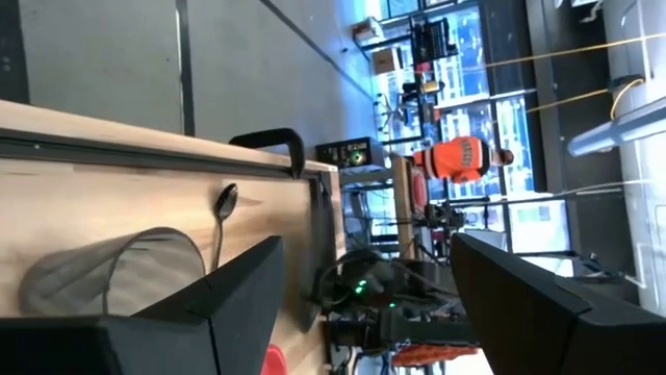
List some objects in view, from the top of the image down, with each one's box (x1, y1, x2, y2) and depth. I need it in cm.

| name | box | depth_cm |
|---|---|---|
| cardboard box | [372, 48, 401, 75] | 484.0 |
| red plastic object | [412, 173, 427, 210] | 233.4 |
| black spoon | [211, 183, 238, 270] | 48.2 |
| gray mesh cup | [19, 227, 205, 317] | 29.3 |

